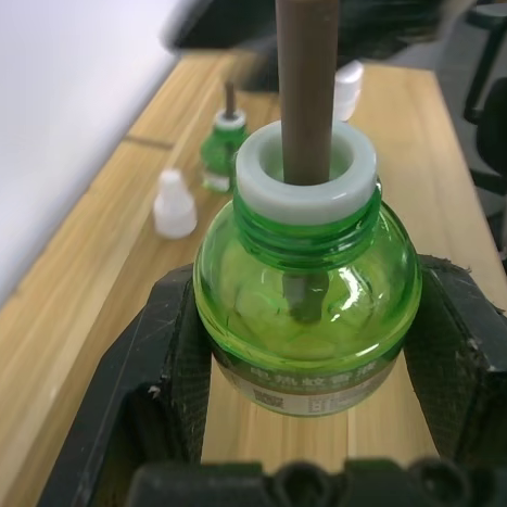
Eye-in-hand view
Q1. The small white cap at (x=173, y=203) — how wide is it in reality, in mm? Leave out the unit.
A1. 26

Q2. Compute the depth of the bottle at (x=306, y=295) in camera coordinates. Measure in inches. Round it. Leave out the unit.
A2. 3

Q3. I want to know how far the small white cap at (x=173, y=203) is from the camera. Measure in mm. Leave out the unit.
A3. 267

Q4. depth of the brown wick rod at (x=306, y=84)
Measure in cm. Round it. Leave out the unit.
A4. 6

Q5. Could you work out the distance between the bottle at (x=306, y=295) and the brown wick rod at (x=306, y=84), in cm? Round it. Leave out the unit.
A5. 3

